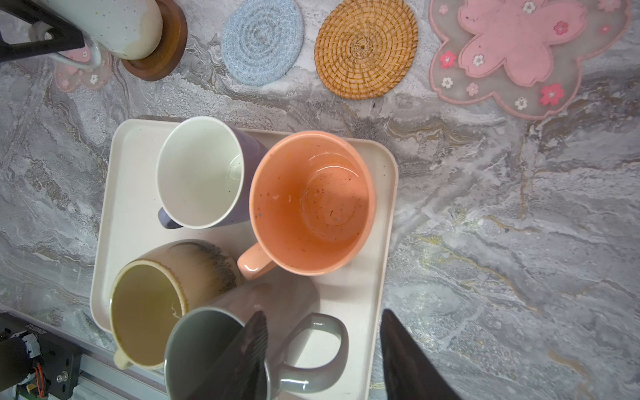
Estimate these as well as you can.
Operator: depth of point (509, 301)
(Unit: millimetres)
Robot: 201
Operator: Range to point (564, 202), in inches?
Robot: 7.6
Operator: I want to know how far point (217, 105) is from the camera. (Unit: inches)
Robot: 11.3
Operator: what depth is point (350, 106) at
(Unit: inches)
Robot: 9.6
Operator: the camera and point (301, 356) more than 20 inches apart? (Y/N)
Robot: N.
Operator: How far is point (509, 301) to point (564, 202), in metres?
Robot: 0.093
